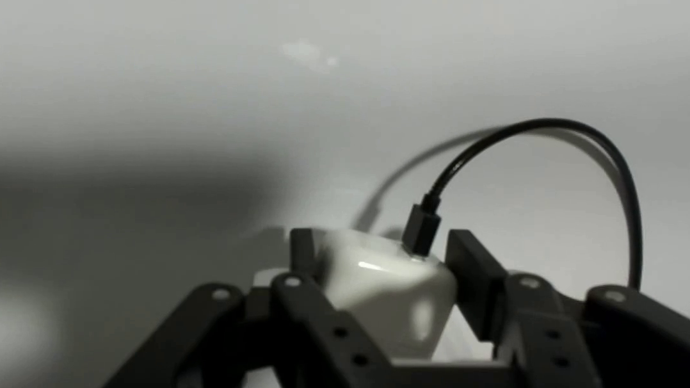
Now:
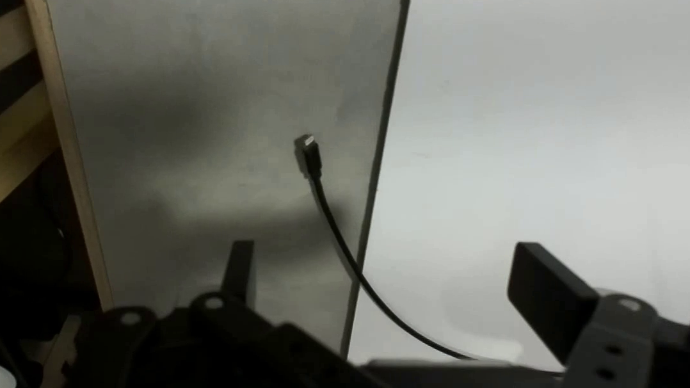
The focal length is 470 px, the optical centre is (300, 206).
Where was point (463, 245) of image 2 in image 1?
out of view
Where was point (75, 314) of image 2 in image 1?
out of view
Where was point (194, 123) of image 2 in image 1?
out of view
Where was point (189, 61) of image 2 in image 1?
out of view
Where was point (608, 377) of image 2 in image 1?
on the gripper
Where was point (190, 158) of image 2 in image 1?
out of view
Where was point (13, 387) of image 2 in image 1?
out of view
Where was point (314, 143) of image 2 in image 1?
out of view
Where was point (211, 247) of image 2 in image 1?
out of view
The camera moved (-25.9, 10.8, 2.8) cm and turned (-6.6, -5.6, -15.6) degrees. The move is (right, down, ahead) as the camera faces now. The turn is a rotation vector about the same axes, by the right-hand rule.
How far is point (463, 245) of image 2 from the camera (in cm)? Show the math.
In image 1: out of view, so can't triangulate
Depth by eye ≈ 27.7 cm
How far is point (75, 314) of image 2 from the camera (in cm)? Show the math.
In image 1: out of view, so can't triangulate
Depth by eye ≈ 137.0 cm
